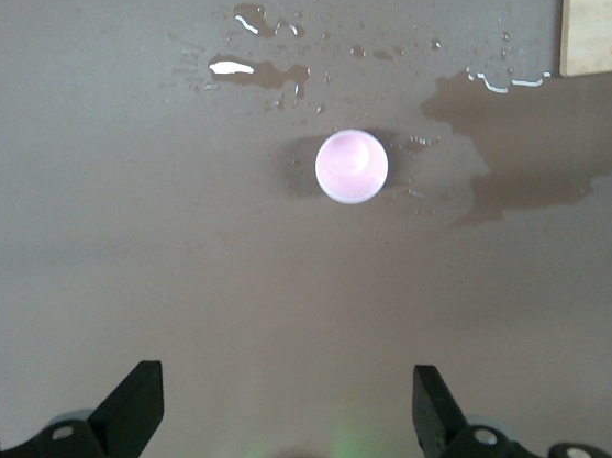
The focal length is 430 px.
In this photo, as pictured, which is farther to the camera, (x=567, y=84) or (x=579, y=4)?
(x=567, y=84)

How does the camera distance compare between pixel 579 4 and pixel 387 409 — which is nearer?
pixel 579 4

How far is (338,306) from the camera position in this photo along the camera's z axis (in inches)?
23.65

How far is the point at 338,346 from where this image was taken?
62.2cm

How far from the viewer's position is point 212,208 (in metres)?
0.559

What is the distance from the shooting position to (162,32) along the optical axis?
49.1 cm

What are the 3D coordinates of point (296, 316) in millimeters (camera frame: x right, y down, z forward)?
(-14, 125, 607)

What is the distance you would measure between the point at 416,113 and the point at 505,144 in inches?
4.69

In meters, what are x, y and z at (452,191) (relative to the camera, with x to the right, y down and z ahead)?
(0.188, -0.048, 0.542)

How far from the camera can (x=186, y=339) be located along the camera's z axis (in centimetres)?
62.5

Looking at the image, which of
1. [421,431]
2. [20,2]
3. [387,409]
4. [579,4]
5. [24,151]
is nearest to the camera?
[421,431]

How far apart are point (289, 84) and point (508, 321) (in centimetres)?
44.4

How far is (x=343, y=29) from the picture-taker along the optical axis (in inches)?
19.07

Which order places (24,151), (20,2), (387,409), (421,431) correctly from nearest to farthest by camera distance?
(421,431) → (20,2) → (24,151) → (387,409)

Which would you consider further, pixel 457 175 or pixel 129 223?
pixel 129 223

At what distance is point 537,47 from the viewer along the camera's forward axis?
483 millimetres

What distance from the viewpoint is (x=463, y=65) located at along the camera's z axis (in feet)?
1.616

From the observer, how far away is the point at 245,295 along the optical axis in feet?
1.965

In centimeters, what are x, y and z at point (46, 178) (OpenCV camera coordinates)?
(-33.4, -6.5, 55.2)

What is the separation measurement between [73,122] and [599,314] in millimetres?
752

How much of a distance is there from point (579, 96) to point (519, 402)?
452 millimetres

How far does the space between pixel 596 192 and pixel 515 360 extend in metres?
0.264

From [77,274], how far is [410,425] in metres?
0.546
